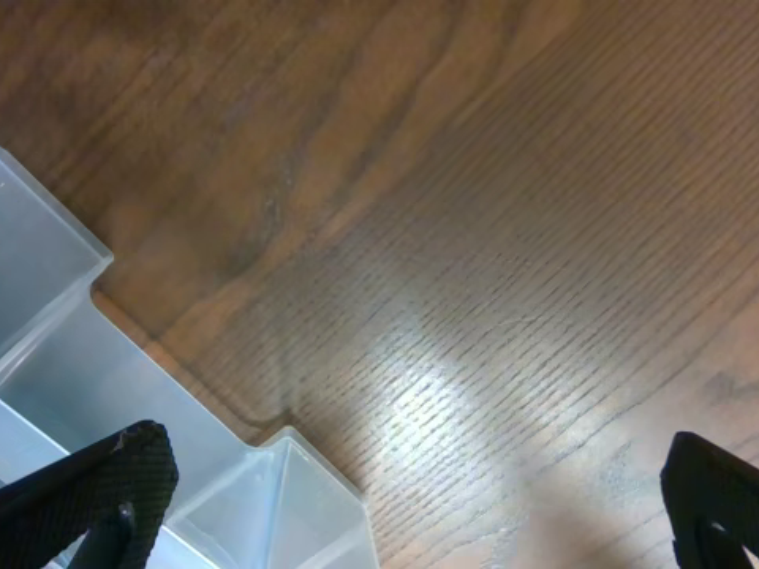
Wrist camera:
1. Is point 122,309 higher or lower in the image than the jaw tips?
Higher
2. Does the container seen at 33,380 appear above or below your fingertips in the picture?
Above
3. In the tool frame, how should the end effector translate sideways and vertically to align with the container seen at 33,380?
Left 15.7cm / down 5.4cm
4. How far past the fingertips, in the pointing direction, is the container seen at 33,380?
Approx. 10.2cm
